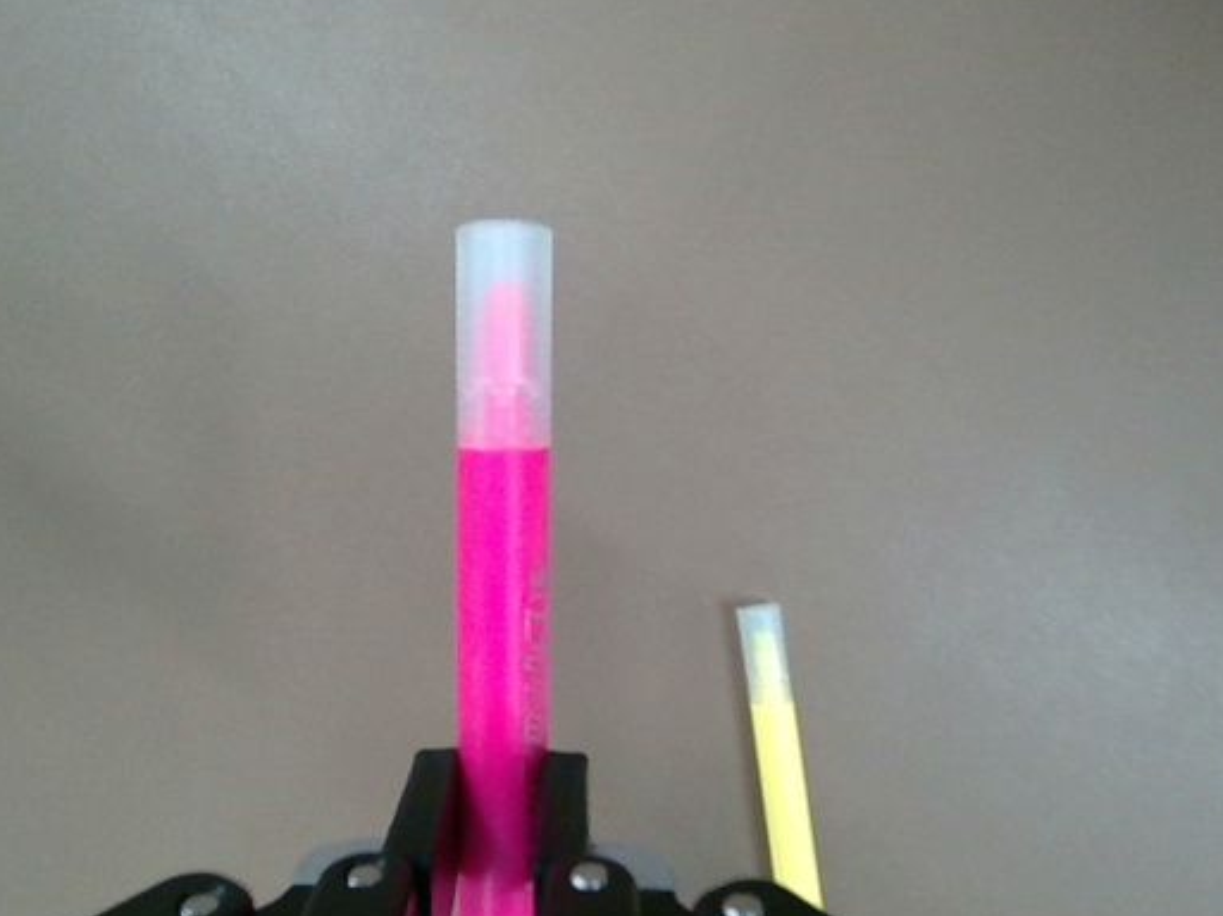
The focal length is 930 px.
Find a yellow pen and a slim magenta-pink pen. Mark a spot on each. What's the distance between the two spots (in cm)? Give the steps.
Yellow pen: pixel (775, 721), depth ≈ 33.2 cm
Slim magenta-pink pen: pixel (499, 256), depth ≈ 13.8 cm
Offset across the image ≈ 14.9 cm
Depth offset = 33.2 − 13.8 = 19.4 cm
Straight-line distance = √(offset across the image² + depth offset²) = √(14.9² + 19.4²) = 24.5 cm
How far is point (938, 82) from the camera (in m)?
0.336
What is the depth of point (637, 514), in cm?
33.6
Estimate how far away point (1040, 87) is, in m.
0.337
